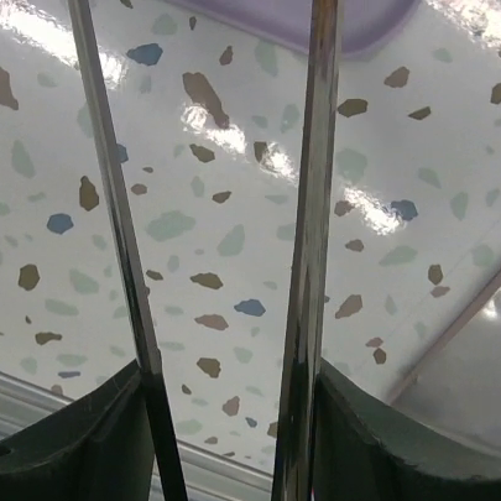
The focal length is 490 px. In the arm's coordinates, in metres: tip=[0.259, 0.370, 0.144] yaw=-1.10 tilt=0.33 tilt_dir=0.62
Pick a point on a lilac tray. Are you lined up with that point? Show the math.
Lilac tray: at (281, 21)
Spot straight below the gripper: (245, 209)
Gap right in the image ≈ 0.015 m
Gap up in the image ≈ 0.089 m
Image right, in the arm's axes = (cos(yaw), sin(yaw)) = (cos(-1.10), sin(-1.10)) = (0.454, -0.891)
Image up, in the arm's axes = (-sin(yaw), cos(yaw)) = (0.891, 0.454)
Move = gap right × image right + gap up × image up = 0.015 × (0.454, -0.891) + 0.089 × (0.891, 0.454) = (0.086, 0.027) m
New position = tip + move = (0.259, 0.370) + (0.086, 0.027) = (0.345, 0.397) m
Length of the move = √(0.086² + 0.027²) = 0.090 m
Lined up (within 0.02 m)? 0.090 ≥ 0.02, so no
